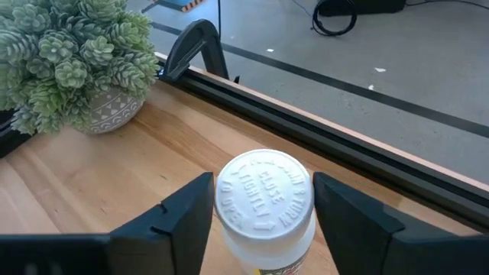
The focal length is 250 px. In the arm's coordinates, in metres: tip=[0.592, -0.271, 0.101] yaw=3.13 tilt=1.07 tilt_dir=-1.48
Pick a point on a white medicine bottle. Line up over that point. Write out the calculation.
White medicine bottle: pixel (263, 206)
Where the gripper would land: (267, 181)
Gap right in the image ≈ -0.002 m
Gap up in the image ≈ -0.014 m
Image right, in the arm's axes = (cos(yaw), sin(yaw)) = (cos(3.13), sin(3.13)) = (-1.000, 0.012)
Image up, in the arm's axes = (-sin(yaw), cos(yaw)) = (-0.012, -1.000)
Move = gap right × image right + gap up × image up = -0.002 × (-1.000, 0.012) + (-0.014) × (-0.012, -1.000) = (0.002, 0.014) m
Target = tip + move = (0.592, -0.271) + (0.002, 0.014) = (0.594, -0.257) m
Distance to move = √(0.002² + 0.014²) = 0.014 m
Already lined up (within 0.02 m)? 0.014 < 0.02, so yes
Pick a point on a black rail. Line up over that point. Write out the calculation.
Black rail: pixel (321, 145)
Where the gripper would land: (267, 181)
Gap right in the image ≈ 0.043 m
Gap up in the image ≈ 0.079 m
Image right, in the arm's axes = (cos(yaw), sin(yaw)) = (cos(3.13), sin(3.13)) = (-1.000, 0.012)
Image up, in the arm's axes = (-sin(yaw), cos(yaw)) = (-0.012, -1.000)
Move = gap right × image right + gap up × image up = 0.043 × (-1.000, 0.012) + 0.079 × (-0.012, -1.000) = (-0.044, -0.078) m
Target = tip + move = (0.592, -0.271) + (-0.044, -0.078) = (0.548, -0.349) m
Distance to move = √((-0.044)² + (-0.078)²) = 0.090 m
Already lined up (within 0.02 m)? 0.090 ≥ 0.02, so no
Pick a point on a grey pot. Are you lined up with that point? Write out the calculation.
Grey pot: pixel (114, 111)
Where the gripper would land: (267, 181)
Gap right in the image ≈ -0.150 m
Gap up in the image ≈ 0.122 m
Image right, in the arm's axes = (cos(yaw), sin(yaw)) = (cos(3.13), sin(3.13)) = (-1.000, 0.012)
Image up, in the arm's axes = (-sin(yaw), cos(yaw)) = (-0.012, -1.000)
Move = gap right × image right + gap up × image up = -0.150 × (-1.000, 0.012) + 0.122 × (-0.012, -1.000) = (0.149, -0.124) m
Target = tip + move = (0.592, -0.271) + (0.149, -0.124) = (0.741, -0.395) m
Distance to move = √(0.149² + (-0.124)²) = 0.194 m
Lined up (within 0.02 m)? 0.194 ≥ 0.02, so no
